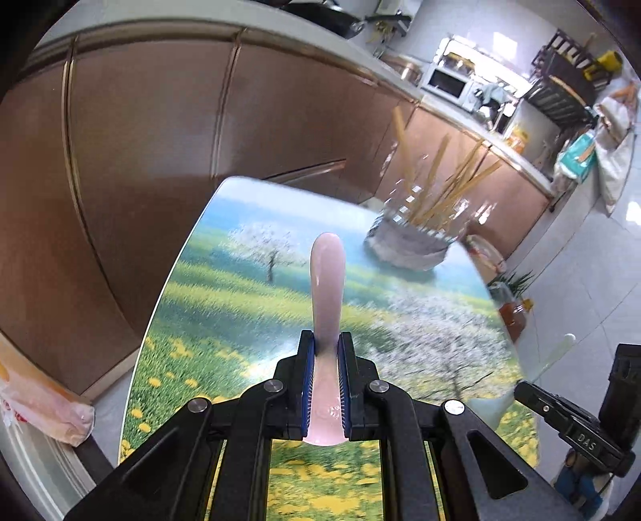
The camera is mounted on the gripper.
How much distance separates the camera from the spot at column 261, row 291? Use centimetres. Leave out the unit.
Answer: 29.4
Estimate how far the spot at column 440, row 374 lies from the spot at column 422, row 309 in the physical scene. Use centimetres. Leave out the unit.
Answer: 11.0
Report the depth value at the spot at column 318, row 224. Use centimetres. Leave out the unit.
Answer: 42.7
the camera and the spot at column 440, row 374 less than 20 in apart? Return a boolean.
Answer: True
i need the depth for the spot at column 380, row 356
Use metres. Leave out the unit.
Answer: 0.285
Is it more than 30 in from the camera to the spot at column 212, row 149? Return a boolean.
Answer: False
